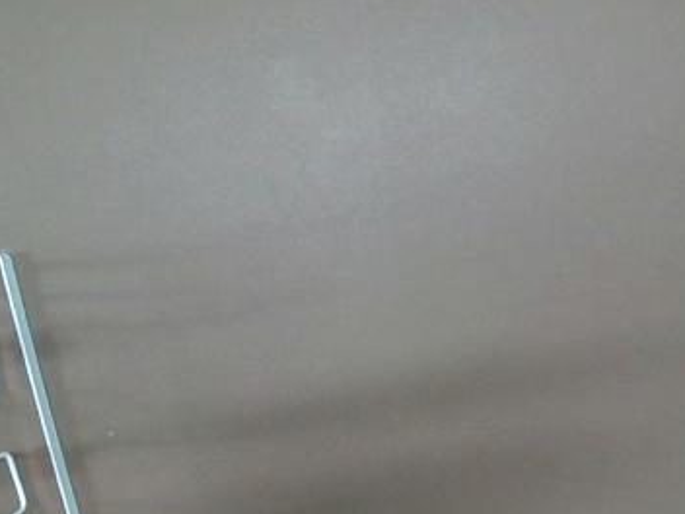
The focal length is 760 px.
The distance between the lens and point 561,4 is 50.7 centimetres.
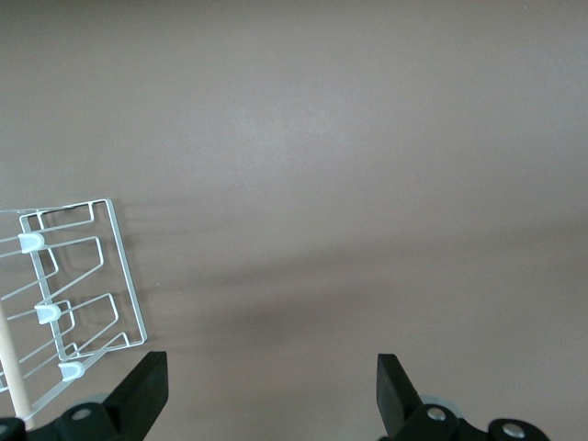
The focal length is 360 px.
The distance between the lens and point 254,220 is 52.7 centimetres.
